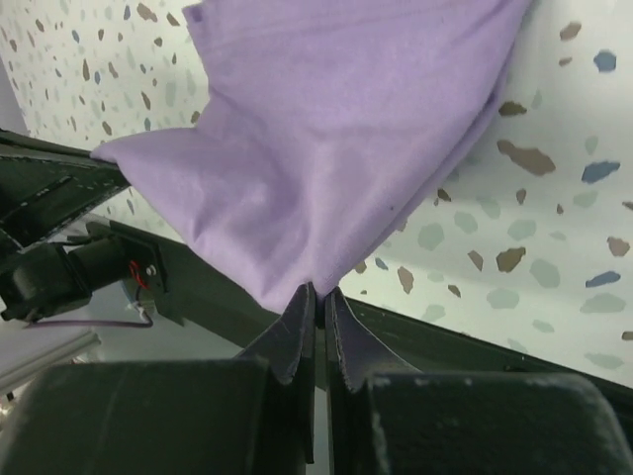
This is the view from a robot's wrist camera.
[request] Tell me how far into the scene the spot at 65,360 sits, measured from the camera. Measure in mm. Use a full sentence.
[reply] The depth of the spot at 65,360 is 752 millimeters.
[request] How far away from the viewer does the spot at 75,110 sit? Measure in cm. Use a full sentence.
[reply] The distance from the camera to the spot at 75,110 is 50.5 centimeters.
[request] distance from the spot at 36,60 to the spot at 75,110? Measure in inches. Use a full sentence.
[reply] distance from the spot at 36,60 to the spot at 75,110 is roughly 4.0 inches
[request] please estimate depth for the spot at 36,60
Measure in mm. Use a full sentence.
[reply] Relative to the camera, the spot at 36,60 sits at a depth of 524 millimeters.
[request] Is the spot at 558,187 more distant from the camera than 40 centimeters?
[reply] No
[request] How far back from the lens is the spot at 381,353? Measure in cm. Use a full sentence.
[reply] In camera coordinates, the spot at 381,353 has a depth of 8.2 centimeters.
